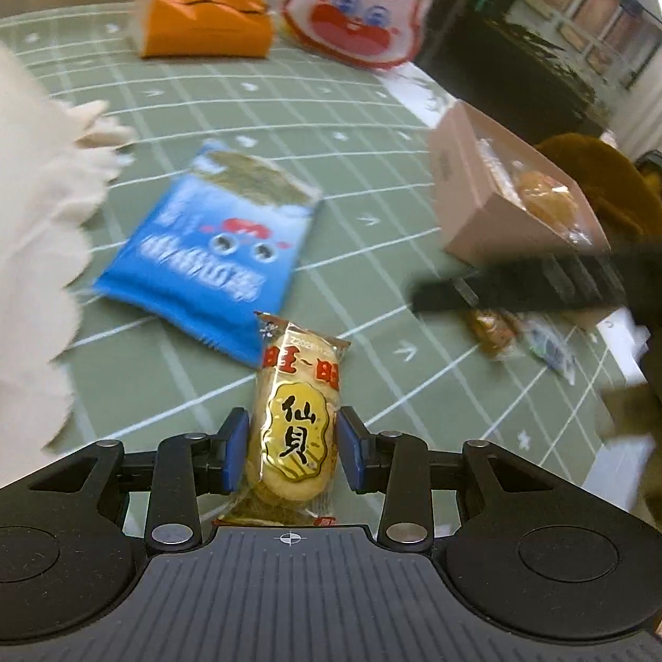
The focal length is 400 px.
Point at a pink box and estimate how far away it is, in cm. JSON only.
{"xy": [490, 199], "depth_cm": 25.6}
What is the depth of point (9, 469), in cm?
12.8
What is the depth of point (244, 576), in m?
0.052
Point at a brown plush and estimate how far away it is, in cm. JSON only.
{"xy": [607, 183], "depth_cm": 62.3}
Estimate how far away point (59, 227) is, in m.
0.191
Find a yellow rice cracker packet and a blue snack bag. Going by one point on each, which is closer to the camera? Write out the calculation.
Yellow rice cracker packet: pixel (296, 427), depth: about 14.0 cm
Blue snack bag: pixel (208, 252), depth: about 20.6 cm
Depths: 14.0 < 20.6
Answer: yellow rice cracker packet
